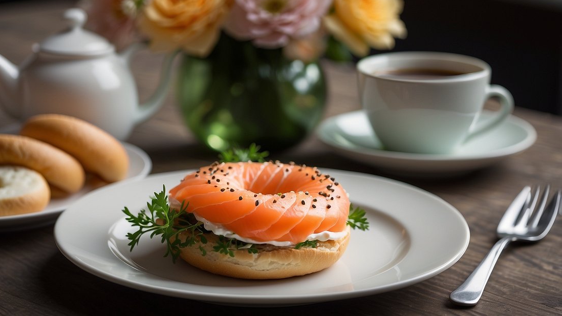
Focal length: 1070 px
The estimated depth of the white coffee cup seen at x=428, y=99 from the camera is 80.5 cm.
Of the white plate seen at x=361, y=268 and the white teapot seen at x=77, y=79, the one farther from the camera is the white teapot.
Of the two objects, the white saucer seen at x=425, y=165 and the white plate seen at x=361, y=268, the larger is the white plate.
The bagel bottom half seen at x=264, y=258 is at a depth of 62.2 cm.
